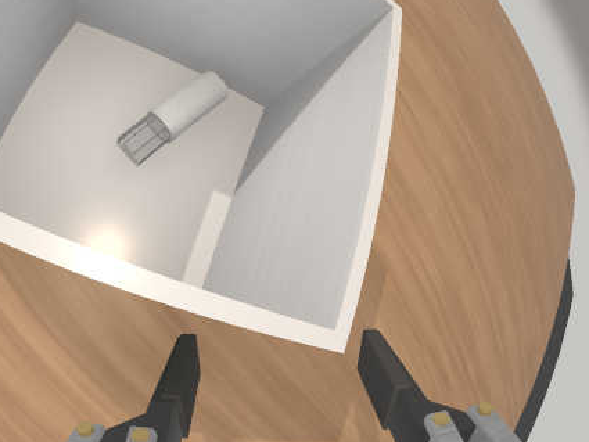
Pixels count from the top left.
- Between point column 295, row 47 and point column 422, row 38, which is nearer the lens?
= point column 295, row 47
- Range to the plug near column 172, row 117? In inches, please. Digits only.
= 4.2
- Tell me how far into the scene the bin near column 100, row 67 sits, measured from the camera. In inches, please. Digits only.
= 4.2
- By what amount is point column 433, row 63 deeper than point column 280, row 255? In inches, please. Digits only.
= 6.5
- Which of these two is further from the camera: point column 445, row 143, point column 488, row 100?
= point column 488, row 100
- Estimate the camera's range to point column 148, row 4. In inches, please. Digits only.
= 3.7
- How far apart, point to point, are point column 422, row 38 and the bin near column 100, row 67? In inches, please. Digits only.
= 9.8
